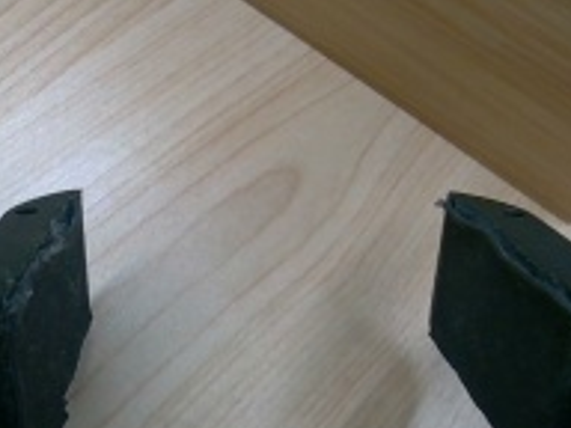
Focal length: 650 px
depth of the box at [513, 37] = 116 mm.
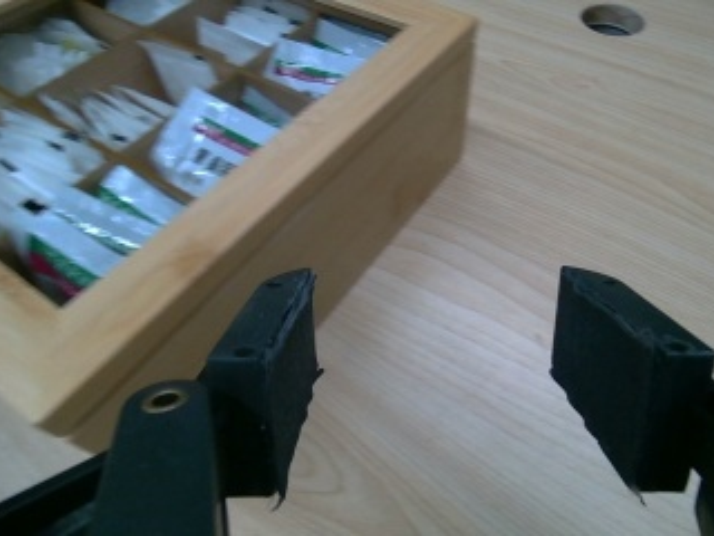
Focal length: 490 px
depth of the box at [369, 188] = 211 mm.
